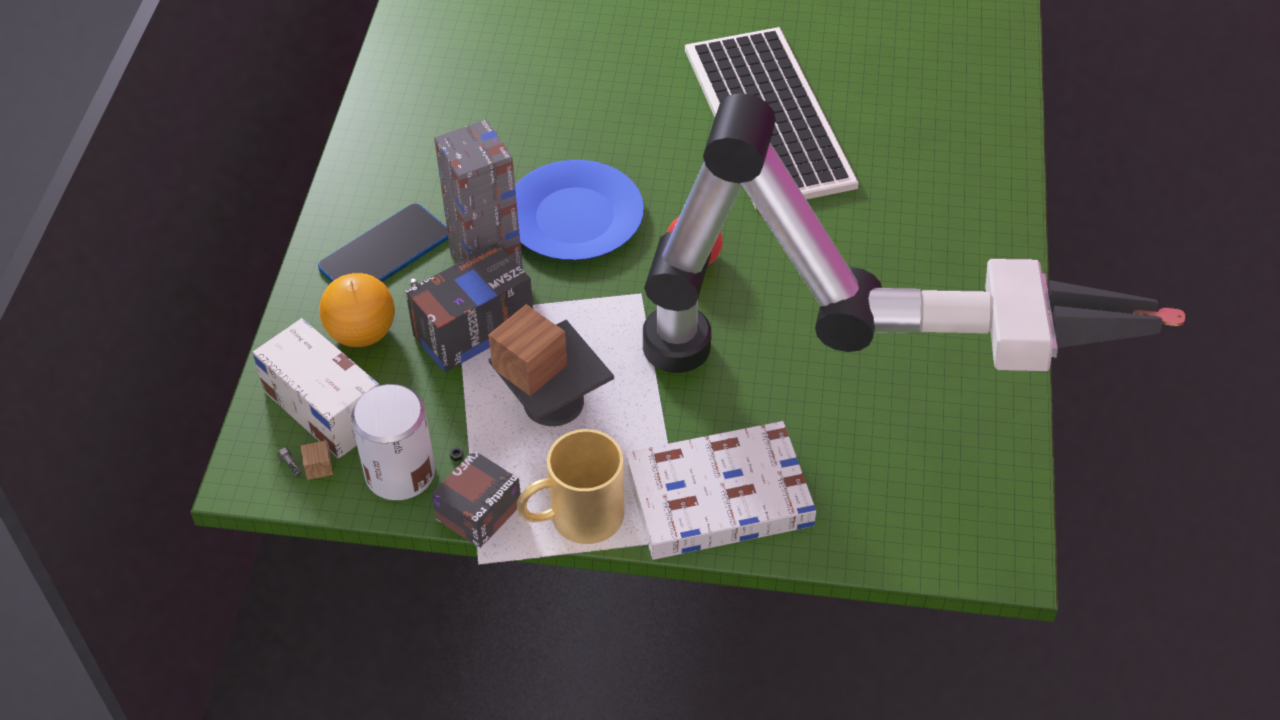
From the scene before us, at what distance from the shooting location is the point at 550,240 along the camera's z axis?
1.938 m

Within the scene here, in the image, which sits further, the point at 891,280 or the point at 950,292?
the point at 891,280

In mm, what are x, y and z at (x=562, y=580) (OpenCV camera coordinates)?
(-120, 342, 2543)

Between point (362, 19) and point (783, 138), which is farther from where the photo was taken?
point (362, 19)

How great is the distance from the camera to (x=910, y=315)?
1626mm

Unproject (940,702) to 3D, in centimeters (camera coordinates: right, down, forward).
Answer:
(44.1, 50.2, 240.8)

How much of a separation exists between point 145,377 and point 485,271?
1.728 ft

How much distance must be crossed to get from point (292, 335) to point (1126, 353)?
5.262 ft

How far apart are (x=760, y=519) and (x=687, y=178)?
522mm

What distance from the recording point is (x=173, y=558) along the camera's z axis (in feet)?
7.275

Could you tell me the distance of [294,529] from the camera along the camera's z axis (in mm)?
1709

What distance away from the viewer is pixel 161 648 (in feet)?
7.240

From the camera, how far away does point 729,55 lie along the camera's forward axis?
6.982ft

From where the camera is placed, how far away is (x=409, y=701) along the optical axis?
2.414 m

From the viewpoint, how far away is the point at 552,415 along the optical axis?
5.814 ft

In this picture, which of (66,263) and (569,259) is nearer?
(66,263)

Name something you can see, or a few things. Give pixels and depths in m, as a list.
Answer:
- plate (577, 209): 1.974 m

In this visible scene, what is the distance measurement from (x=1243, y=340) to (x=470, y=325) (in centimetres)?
161.1
